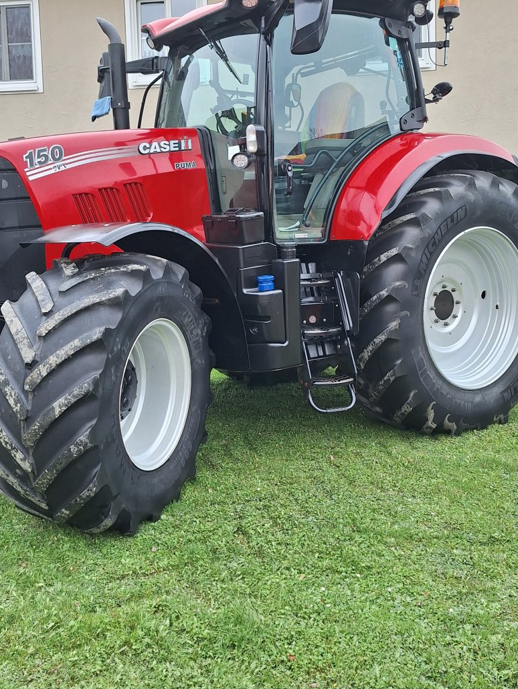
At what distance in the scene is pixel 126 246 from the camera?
3312 mm

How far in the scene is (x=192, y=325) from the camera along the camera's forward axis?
3253 mm

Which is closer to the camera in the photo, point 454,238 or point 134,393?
point 134,393

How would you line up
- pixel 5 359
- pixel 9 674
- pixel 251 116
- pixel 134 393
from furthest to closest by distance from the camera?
1. pixel 251 116
2. pixel 134 393
3. pixel 5 359
4. pixel 9 674

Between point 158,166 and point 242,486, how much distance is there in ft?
5.15

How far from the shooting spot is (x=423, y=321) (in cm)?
411

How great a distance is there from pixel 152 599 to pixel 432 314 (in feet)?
8.18

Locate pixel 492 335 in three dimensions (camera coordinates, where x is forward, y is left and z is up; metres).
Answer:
(4.62, -1.38, 0.06)

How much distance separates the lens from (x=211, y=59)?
3.98 meters

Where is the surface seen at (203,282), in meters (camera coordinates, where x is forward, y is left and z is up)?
(3.60, 0.27, 0.30)

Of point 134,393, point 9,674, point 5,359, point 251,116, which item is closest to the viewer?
point 9,674

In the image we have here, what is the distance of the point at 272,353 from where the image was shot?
363cm

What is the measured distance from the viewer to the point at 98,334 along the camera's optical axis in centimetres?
267

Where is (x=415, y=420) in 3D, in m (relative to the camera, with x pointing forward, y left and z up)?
(4.10, -0.82, -0.40)

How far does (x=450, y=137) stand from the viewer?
176 inches

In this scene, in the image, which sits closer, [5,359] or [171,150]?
[5,359]

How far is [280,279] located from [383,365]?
71cm

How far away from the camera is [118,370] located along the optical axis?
277 centimetres

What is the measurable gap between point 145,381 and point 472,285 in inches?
89.4

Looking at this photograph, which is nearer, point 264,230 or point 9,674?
point 9,674

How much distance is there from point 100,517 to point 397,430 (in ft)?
6.67

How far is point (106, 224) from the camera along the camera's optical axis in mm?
3163

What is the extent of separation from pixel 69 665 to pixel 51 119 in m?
9.02
